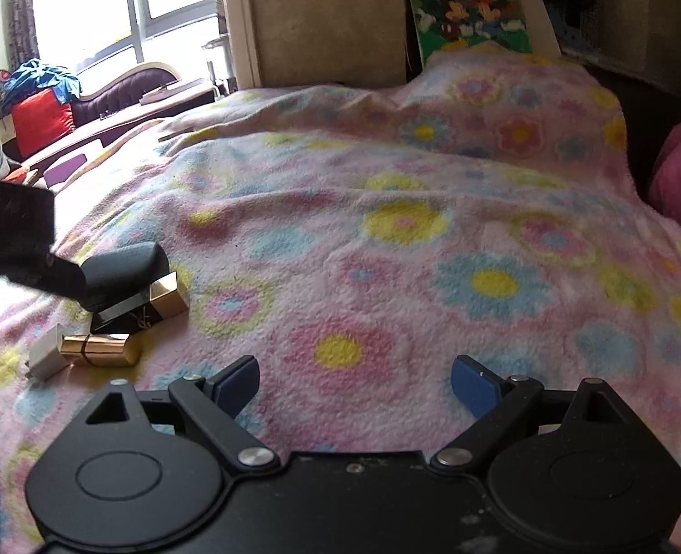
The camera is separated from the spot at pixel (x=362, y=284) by 202 mm.
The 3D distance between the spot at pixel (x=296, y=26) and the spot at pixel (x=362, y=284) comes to 692 mm.
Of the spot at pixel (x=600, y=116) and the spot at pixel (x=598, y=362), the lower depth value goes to the spot at pixel (x=598, y=362).
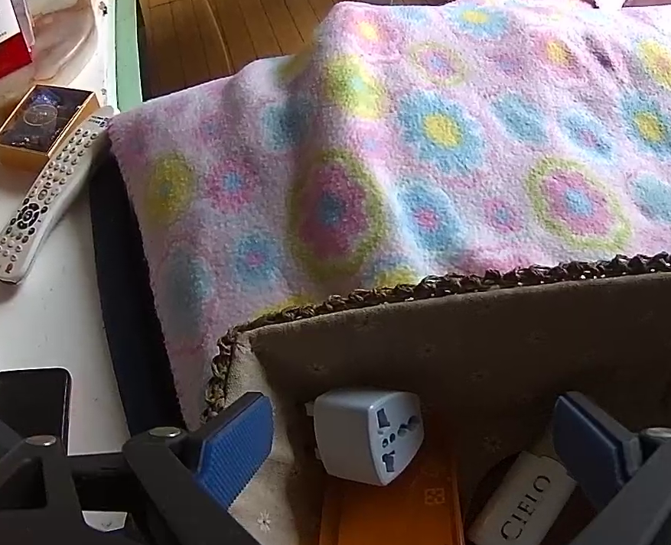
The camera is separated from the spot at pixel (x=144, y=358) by 399 mm.
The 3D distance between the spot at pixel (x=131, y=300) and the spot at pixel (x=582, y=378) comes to 326 mm.
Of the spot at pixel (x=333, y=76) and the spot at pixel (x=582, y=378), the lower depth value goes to the spot at pixel (x=582, y=378).
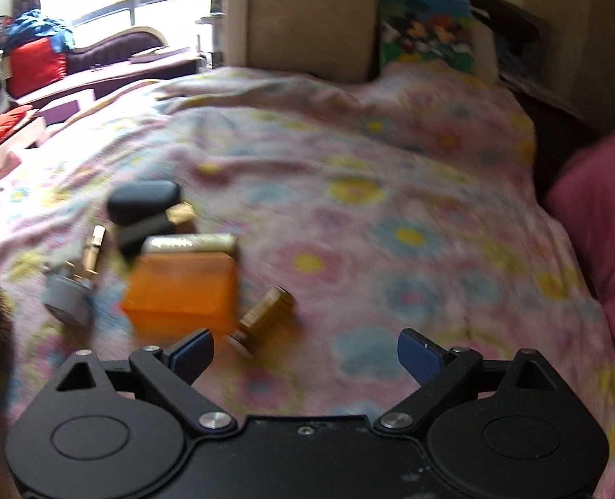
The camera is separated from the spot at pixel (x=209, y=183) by 335 mm.
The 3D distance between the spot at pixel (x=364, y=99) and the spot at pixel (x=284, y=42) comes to 369 mm.
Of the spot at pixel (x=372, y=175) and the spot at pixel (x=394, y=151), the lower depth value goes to the spot at pixel (x=372, y=175).
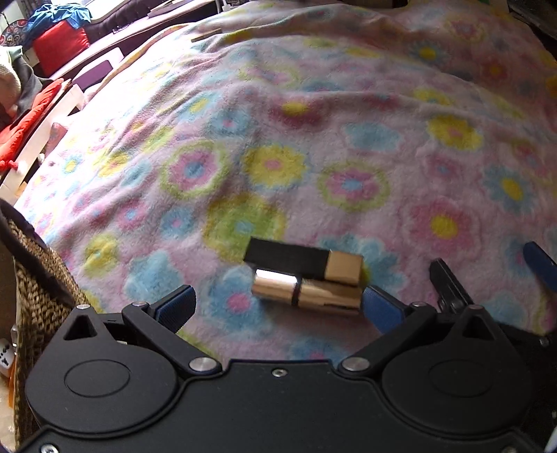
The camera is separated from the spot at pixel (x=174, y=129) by 286 mm.
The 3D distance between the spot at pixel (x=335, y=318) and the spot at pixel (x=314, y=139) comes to 161 mm.
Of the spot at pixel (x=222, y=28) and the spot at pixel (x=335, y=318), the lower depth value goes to the spot at pixel (x=335, y=318).
